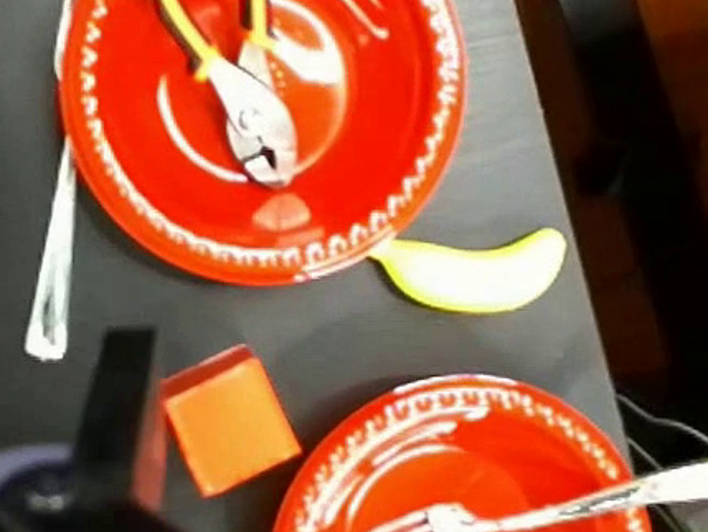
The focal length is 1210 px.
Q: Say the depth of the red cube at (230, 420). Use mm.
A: 538mm.
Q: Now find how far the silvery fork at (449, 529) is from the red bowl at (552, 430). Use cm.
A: 6.9cm.
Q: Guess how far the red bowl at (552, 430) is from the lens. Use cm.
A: 56.9cm.
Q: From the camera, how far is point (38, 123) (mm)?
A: 556mm.
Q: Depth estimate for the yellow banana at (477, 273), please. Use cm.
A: 57.9cm.
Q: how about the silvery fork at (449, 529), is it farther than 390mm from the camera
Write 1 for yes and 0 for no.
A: 1
